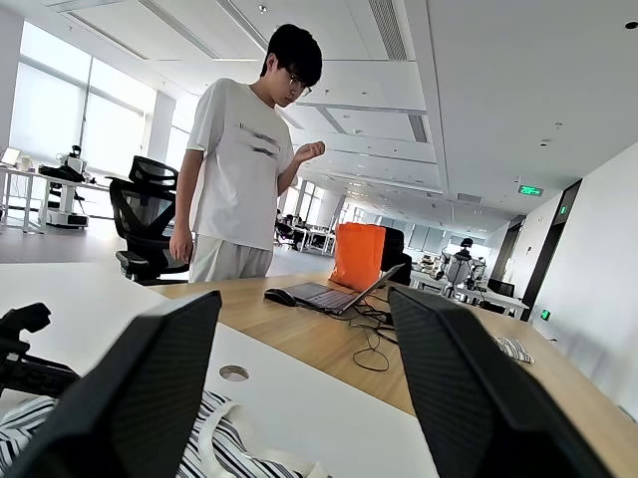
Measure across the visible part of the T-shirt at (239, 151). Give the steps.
Real size: about 51.7 cm
Endpoints: (220, 238), (253, 92)
Size in pixels = sqrt((253 - 220)^2 + (238 - 92)^2) = 150 px
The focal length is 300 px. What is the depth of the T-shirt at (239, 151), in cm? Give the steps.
Depth = focal length * real size / size in pixels = 300 * 51.7 / 150 = 103.4 cm
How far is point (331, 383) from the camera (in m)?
0.501
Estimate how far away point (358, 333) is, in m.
0.788
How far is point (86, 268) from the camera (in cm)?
77.3
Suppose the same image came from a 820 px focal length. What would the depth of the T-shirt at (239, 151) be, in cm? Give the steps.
Depth = focal length * real size / size in pixels = 820 * 51.7 / 150 = 282.6 cm
